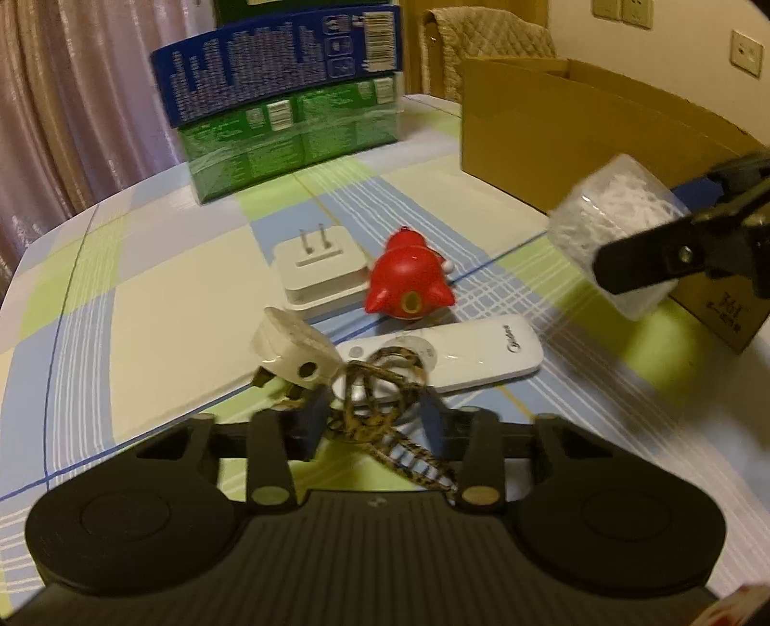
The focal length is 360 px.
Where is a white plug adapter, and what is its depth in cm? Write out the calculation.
Position in the image: (322, 268)
Endpoints: (281, 282), (365, 257)
Apparent size = √((365 - 281)² + (282 - 257)²) = 88 px
Real size ≈ 5.5 cm
Distance = focal length · real size / apparent size = 360 · 5.5 / 88 = 22.5 cm
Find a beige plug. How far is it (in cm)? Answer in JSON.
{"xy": [295, 353], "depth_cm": 16.4}
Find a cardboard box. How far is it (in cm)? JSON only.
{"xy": [225, 68], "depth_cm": 27.6}
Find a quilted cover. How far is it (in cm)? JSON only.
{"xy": [471, 31], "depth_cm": 54.1}
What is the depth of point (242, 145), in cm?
33.9
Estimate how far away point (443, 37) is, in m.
0.514
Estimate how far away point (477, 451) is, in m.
0.077
